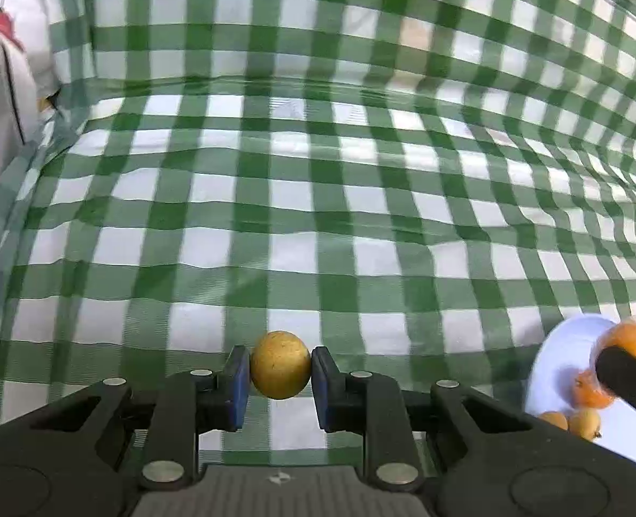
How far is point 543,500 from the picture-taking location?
0.048 meters

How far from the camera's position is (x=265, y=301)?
9.87 inches

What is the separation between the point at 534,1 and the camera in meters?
0.324

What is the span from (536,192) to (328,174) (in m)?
0.233

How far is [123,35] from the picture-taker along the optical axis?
30.3 cm

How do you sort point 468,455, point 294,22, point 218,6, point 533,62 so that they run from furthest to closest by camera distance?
point 533,62 > point 294,22 > point 218,6 > point 468,455

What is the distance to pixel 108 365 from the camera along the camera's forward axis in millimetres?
200

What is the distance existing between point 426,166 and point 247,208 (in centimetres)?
17.5

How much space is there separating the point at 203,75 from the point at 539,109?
1.323 ft

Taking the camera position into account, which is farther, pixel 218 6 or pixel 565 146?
pixel 565 146

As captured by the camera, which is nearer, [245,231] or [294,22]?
[245,231]

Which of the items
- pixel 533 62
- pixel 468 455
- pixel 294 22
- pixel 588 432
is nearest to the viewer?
pixel 468 455

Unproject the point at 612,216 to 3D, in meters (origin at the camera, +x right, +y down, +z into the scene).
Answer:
(0.363, -0.050, 0.386)

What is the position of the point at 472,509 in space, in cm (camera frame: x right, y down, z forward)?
(2.5, 3.8, 4.9)

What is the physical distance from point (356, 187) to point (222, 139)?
122 mm

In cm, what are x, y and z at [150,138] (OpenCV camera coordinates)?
(-14.5, -10.6, 31.4)

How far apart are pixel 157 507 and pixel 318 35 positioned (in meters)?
0.392

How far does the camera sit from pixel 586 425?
0.713 ft

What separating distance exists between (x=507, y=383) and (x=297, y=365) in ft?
0.641

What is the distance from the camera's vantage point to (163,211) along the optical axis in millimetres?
271

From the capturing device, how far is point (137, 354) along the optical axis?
209 mm

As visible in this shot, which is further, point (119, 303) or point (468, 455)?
point (119, 303)

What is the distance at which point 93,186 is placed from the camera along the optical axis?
0.891 ft
